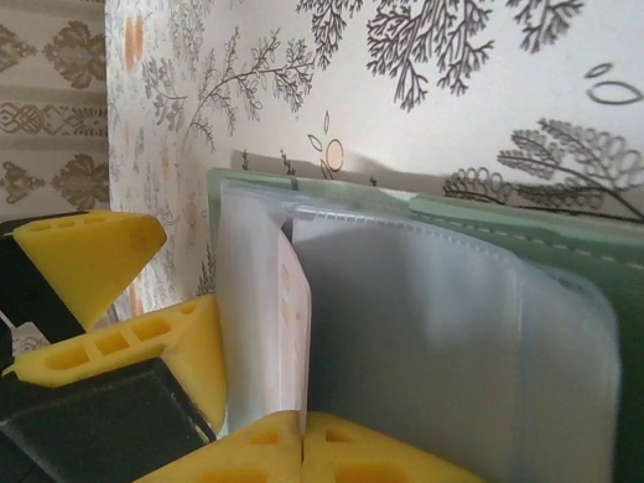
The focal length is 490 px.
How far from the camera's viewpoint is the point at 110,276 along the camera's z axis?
22.2 cm

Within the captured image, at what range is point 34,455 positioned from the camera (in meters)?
0.107

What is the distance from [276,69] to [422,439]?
0.101m

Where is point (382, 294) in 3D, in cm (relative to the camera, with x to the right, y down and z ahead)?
(1.1, 1.0, 9.0)

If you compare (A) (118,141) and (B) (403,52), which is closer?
(B) (403,52)

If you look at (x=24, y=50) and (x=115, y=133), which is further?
(x=24, y=50)

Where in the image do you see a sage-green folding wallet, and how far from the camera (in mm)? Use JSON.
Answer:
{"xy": [639, 363], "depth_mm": 56}

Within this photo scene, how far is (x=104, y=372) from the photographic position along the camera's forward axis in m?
0.116

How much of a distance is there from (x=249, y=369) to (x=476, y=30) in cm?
10.5

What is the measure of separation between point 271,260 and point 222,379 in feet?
0.150

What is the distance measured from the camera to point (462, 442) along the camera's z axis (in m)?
0.075

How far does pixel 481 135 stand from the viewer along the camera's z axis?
0.245ft

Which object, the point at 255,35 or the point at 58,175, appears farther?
the point at 58,175

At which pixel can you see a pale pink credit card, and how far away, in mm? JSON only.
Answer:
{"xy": [295, 313], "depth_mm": 103}

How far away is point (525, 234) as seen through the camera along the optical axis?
0.222 ft

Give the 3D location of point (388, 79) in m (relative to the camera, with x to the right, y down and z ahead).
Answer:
(0.012, -0.031, 0.093)

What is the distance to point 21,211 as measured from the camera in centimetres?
53.4

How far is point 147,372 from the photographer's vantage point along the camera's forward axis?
0.382 feet
